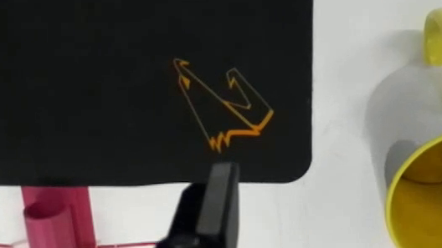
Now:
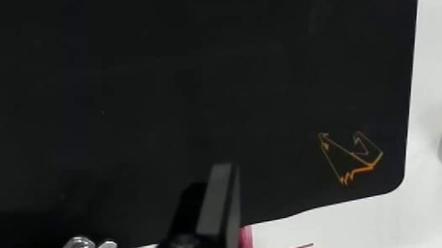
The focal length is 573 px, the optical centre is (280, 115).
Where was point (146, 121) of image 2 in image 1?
out of view
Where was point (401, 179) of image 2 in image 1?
[307, 165]
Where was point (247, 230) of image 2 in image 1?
[82, 195]
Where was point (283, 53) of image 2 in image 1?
out of view
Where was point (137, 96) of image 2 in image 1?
out of view
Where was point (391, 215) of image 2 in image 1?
[294, 221]
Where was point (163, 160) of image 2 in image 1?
out of view
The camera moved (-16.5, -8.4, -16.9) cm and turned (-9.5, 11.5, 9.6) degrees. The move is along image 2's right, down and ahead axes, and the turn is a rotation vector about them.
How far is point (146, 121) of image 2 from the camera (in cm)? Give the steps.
Match in image 1: out of view, so can't triangulate
Depth by eye ≈ 42.9 cm
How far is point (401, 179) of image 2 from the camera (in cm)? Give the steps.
Match in image 1: (307, 165)
Lens distortion: small
Corrected for the turn = (307, 165) rotated by (9.5, -11.5, -9.6) degrees = (192, 74)
Disparity in x = 192 − 401 = -209 px
Pixels from centre = 192 − 280 = -88 px
Depth = (focal length × move right − pixels from centre × move ahead) ÷ disparity = (573 × (-16.5) − (-88) × (-16.9)) ÷ (-209) = (-9454.5 − 1487.2) ÷ (-209) = -10941.7 ÷ (-209) = 52.4 cm
